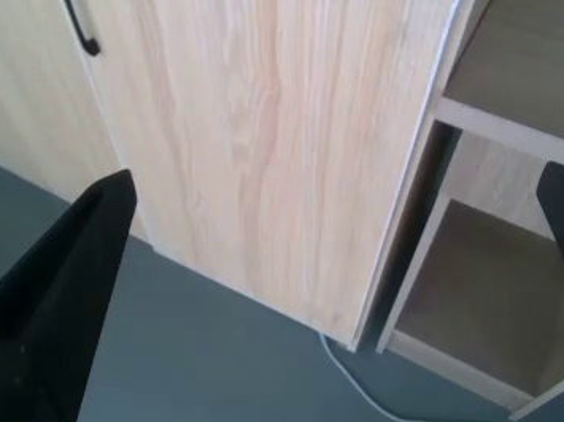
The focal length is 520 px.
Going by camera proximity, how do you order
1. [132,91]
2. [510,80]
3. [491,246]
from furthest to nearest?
[491,246]
[132,91]
[510,80]

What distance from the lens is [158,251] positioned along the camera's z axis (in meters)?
1.06

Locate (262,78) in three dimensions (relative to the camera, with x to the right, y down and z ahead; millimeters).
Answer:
(-18, -138, 551)

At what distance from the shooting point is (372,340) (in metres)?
1.06

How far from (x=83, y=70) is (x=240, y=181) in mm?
252

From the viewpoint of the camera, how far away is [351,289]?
805 mm

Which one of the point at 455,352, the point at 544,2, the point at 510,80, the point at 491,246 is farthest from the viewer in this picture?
the point at 491,246

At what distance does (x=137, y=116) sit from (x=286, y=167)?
225mm

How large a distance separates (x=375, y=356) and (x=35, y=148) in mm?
757

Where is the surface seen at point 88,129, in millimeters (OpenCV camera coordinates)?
(-295, -125, 815)

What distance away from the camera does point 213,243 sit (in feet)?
2.99

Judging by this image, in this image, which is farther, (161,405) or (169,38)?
(161,405)

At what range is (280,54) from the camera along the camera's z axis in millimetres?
516

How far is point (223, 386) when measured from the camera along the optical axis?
1.01 meters

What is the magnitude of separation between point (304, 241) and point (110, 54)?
35.7cm

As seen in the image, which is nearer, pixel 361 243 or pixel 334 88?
pixel 334 88

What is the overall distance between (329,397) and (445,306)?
27.5 centimetres

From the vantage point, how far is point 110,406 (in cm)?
98.5

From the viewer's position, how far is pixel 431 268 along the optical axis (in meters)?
1.01

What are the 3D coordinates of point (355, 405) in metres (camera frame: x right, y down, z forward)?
(0.139, 0.365, 0.995)

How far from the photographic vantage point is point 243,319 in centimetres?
108.5

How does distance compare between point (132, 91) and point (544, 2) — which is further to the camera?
point (132, 91)

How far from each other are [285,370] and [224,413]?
0.14 metres
